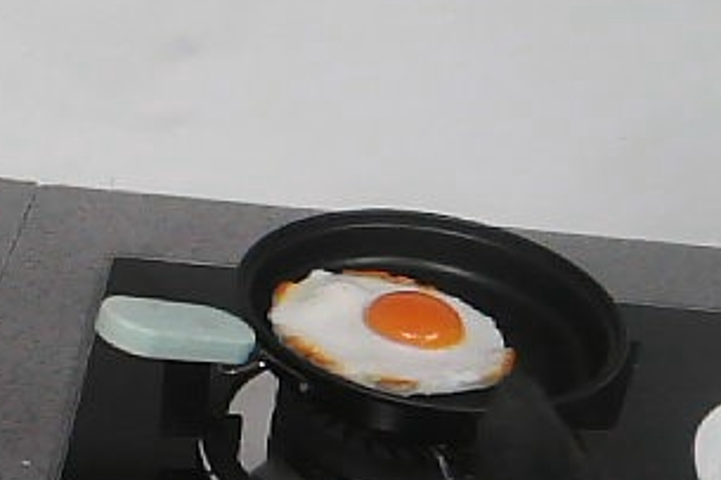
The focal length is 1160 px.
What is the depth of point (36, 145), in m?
0.767
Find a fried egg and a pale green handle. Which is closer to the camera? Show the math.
Fried egg: pixel (388, 334), depth: about 49.3 cm
Pale green handle: pixel (159, 329), depth: about 40.4 cm
Comparison: 40.4 < 49.3
Answer: pale green handle
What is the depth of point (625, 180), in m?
0.772
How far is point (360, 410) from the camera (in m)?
0.440
